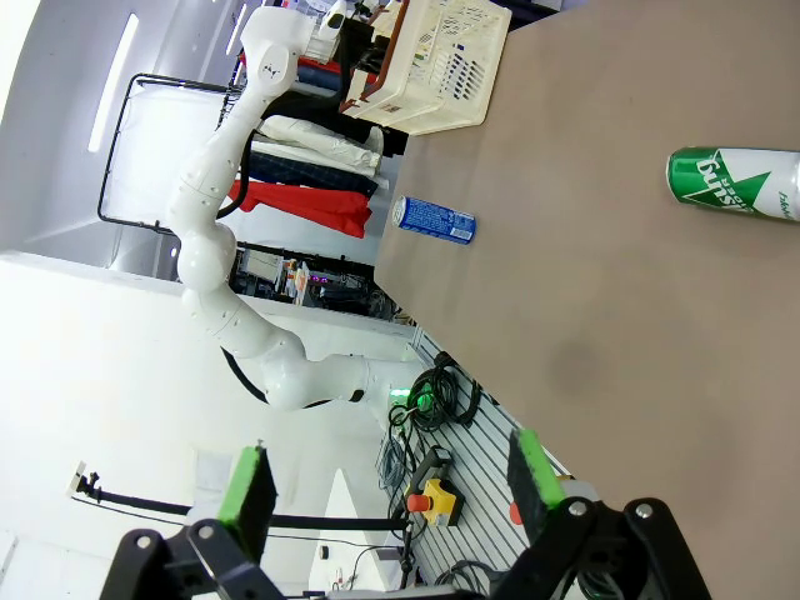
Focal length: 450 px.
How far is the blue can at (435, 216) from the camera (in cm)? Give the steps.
Physical size ≈ 5.1 cm
Endpoints: (430, 235), (438, 205)
Size in the image = sqrt((438 - 430)^2 + (235 - 205)^2) = 31 px
Distance = focal length * physical size / size in the image = 450 * 5.1 / 31 = 74.0 cm
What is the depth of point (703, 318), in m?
0.328
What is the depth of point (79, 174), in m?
2.553
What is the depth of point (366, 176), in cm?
208.4
